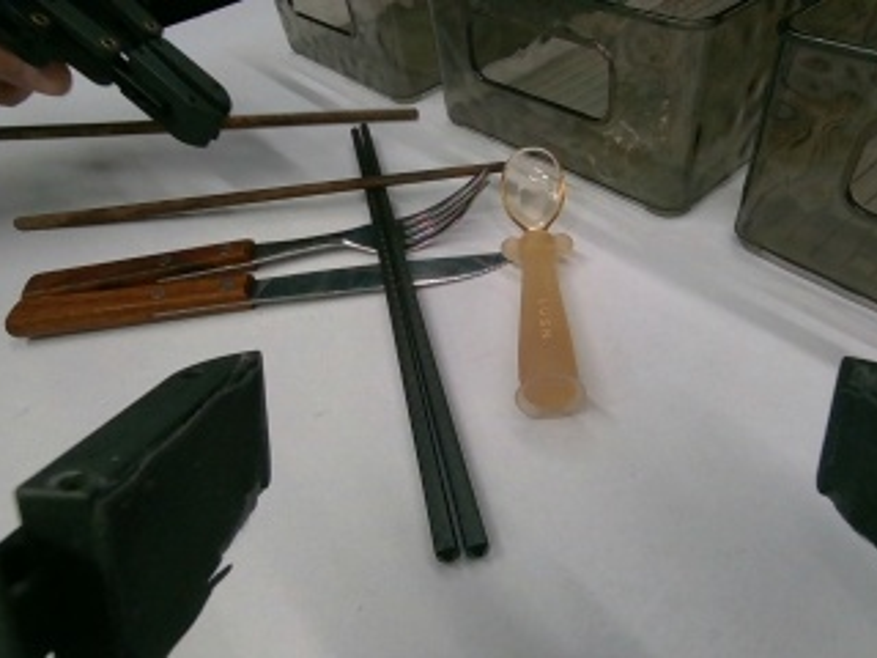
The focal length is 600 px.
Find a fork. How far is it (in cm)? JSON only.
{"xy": [242, 253], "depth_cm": 24.8}
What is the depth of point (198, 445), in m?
0.070
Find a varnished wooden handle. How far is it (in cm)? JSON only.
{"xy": [45, 316], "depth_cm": 23.5}
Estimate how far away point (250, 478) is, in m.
0.082
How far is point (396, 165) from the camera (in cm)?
29.9
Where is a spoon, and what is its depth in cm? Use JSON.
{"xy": [549, 396], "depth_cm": 18.1}
